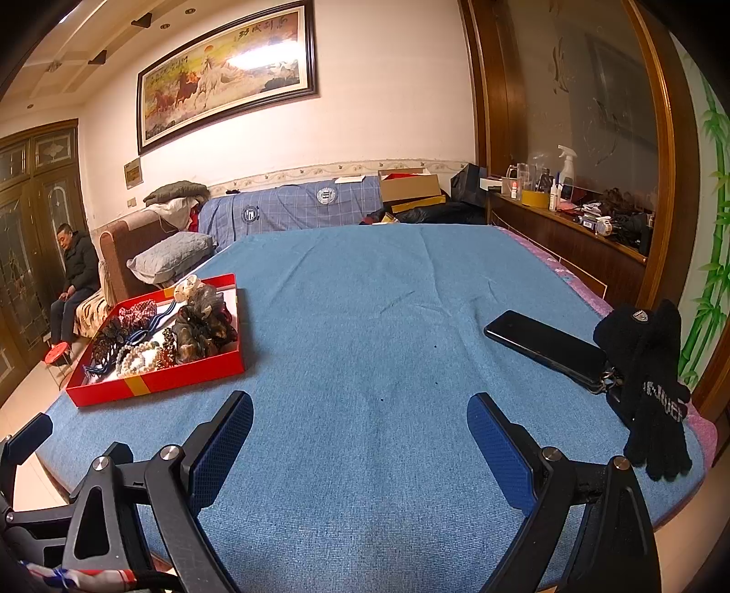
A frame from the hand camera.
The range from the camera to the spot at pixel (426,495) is 16 centimetres.
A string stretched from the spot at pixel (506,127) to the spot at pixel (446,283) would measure 142 centimetres.
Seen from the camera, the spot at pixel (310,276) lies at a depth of 52 centimetres.
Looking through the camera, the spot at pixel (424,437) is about 21 centimetres away.
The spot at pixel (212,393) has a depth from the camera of 26 centimetres.
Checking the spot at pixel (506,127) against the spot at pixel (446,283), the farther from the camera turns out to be the spot at pixel (506,127).
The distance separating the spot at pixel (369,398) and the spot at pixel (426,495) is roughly 11 centimetres.
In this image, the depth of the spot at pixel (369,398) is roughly 25 centimetres.
